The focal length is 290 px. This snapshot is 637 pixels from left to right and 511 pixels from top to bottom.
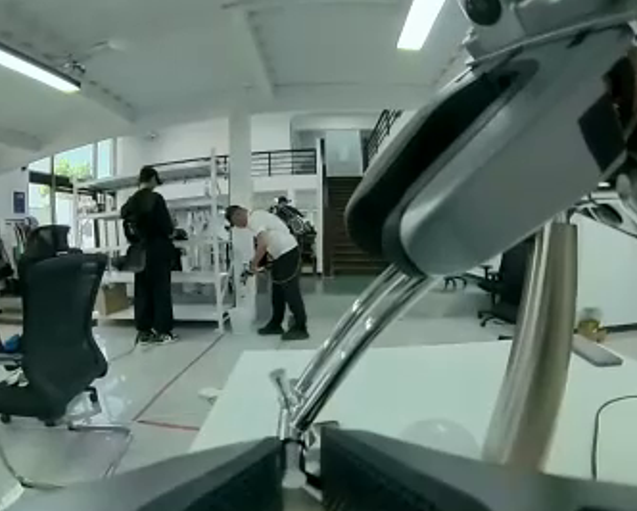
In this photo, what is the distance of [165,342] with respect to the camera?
2535 millimetres

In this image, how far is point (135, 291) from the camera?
2.61 meters

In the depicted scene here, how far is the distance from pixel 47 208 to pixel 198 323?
11.476 ft

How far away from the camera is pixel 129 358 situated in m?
2.16

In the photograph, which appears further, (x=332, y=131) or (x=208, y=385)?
(x=332, y=131)

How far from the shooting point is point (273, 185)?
14.554 ft

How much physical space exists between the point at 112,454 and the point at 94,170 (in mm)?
4514

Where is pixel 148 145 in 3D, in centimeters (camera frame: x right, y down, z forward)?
(-258.1, -176.1, 399.7)

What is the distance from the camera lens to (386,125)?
4424 mm

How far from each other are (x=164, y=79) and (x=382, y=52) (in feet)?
7.97

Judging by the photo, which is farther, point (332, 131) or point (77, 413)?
point (332, 131)

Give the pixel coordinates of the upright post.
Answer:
(538, 358)

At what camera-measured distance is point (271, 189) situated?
444.2 centimetres

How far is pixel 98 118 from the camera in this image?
311.3 cm

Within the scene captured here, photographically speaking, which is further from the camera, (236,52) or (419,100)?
(419,100)

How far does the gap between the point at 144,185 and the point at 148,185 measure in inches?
1.56

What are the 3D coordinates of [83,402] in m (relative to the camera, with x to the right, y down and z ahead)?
(-1.520, 0.911, 1.393)

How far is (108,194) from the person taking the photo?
360.6 cm
